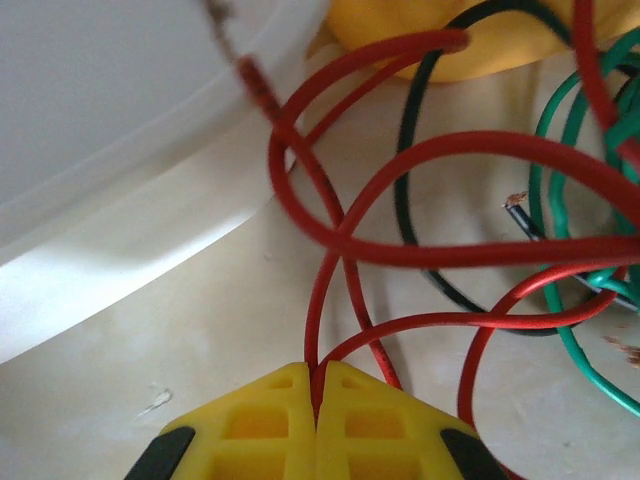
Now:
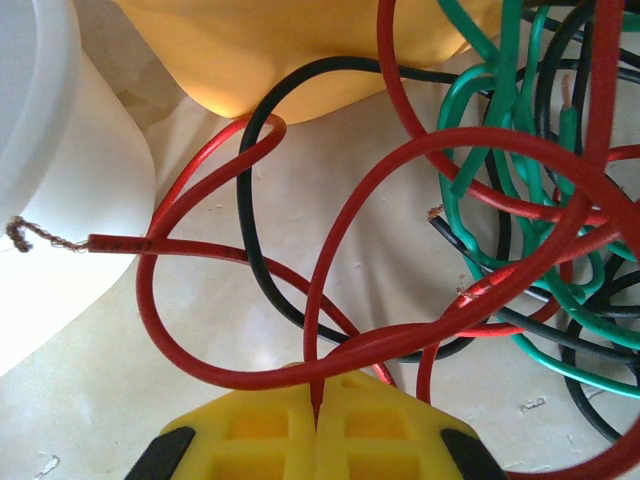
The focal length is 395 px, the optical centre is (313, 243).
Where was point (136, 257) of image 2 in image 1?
[267, 198]
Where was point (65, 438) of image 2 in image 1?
[179, 373]
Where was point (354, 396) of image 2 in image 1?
on the gripper
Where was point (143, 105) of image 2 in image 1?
hidden
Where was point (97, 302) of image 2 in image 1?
[222, 238]
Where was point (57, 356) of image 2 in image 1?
[176, 288]
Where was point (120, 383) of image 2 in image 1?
[242, 324]
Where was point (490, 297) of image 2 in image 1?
on the gripper
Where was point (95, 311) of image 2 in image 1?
[220, 247]
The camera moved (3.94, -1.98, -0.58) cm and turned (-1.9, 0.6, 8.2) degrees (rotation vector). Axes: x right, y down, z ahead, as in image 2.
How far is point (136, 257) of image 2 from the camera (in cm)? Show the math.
In image 1: (267, 198)
Lens distortion: small
With the camera's turn undone = (267, 198) rotated by (1.9, -0.6, -8.2) degrees = (256, 192)
Parallax in x = 256 − 136 = 120 px
Pixels from centre = 256 − 313 = -57 px
Depth = (focal length × move right − pixels from centre × move ahead) / parallax = (395 × 3.94 − (-57) × (-0.58)) / 120 = (1556.3 − 33.06) / 120 = 1523.24 / 120 = 12.7 cm
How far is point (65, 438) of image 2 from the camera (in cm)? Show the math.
In image 1: (179, 373)
Lens distortion: small
With the camera's turn undone = (179, 373) rotated by (1.9, -0.6, -8.2) degrees = (195, 377)
Parallax in x = 195 − 65 = 130 px
Pixels from centre = 195 − 313 = -118 px
Depth = (focal length × move right − pixels from centre × move ahead) / parallax = (395 × 3.94 − (-118) × (-0.58)) / 130 = (1556.3 − 68.44) / 130 = 1487.86 / 130 = 11.4 cm
